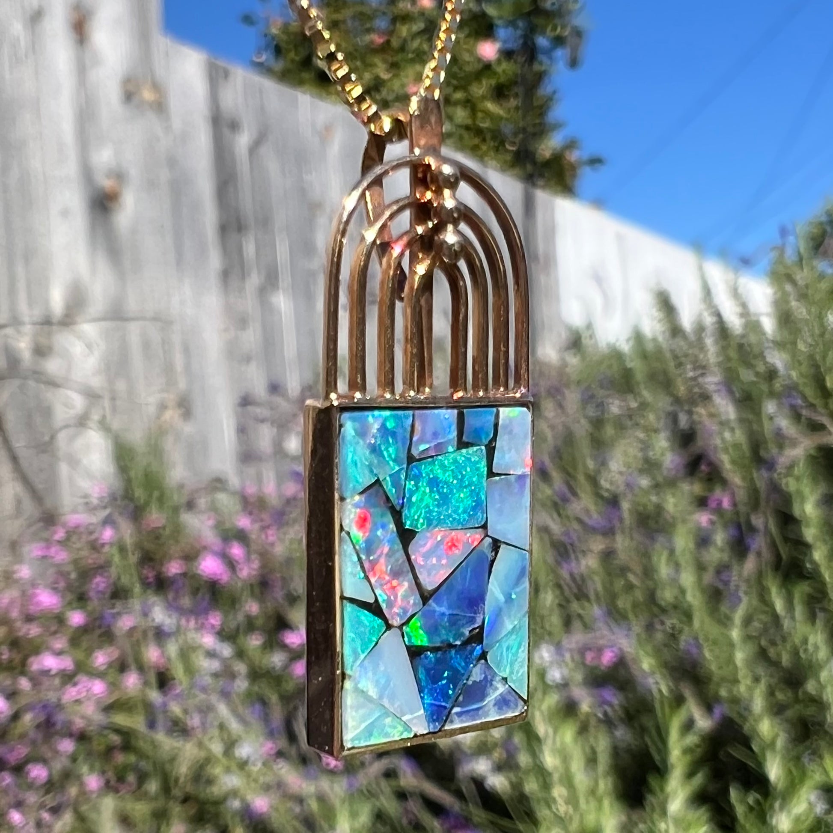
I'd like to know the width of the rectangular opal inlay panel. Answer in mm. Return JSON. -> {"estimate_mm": 13}
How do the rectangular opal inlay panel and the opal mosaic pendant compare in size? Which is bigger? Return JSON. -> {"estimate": "opal mosaic pendant"}
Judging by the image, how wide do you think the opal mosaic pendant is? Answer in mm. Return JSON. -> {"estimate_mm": 16}
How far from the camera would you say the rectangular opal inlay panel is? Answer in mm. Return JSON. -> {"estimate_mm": 98}
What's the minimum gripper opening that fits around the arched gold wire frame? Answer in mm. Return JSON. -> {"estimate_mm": 15}
